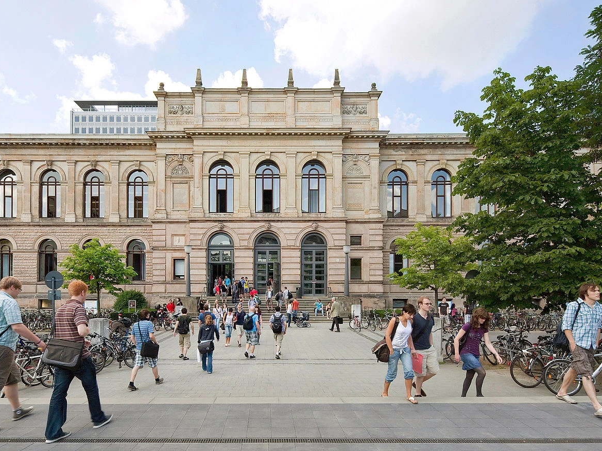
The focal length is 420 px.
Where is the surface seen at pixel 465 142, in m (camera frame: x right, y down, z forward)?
(13.77, -6.98, 36.41)

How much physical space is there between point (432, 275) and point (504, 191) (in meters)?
11.5

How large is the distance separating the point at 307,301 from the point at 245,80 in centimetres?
1830

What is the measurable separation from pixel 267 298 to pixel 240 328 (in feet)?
30.7

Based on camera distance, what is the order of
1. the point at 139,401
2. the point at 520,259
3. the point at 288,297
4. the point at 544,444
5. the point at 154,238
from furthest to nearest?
the point at 154,238, the point at 288,297, the point at 520,259, the point at 139,401, the point at 544,444

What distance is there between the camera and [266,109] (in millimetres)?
34203

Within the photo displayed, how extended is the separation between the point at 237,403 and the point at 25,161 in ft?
116

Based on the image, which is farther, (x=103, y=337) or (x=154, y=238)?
(x=154, y=238)

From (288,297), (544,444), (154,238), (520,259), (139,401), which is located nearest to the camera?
(544,444)

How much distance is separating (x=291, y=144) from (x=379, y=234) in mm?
10229

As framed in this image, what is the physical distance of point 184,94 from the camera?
33874mm

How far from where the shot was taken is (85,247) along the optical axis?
34213mm

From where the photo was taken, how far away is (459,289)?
1322 centimetres

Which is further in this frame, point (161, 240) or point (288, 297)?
point (161, 240)

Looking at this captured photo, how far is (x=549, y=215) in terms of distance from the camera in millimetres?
12468

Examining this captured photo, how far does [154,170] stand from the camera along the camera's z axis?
35806mm

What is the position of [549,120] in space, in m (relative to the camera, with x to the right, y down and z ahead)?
(7.24, -3.07, 12.76)

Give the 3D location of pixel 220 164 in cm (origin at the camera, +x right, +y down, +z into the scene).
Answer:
(-660, -503, 3438)

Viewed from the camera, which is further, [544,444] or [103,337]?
[103,337]

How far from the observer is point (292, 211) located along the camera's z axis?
33.8 metres

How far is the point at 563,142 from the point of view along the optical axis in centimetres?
1248

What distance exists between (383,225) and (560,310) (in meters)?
22.7

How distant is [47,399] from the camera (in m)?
8.80
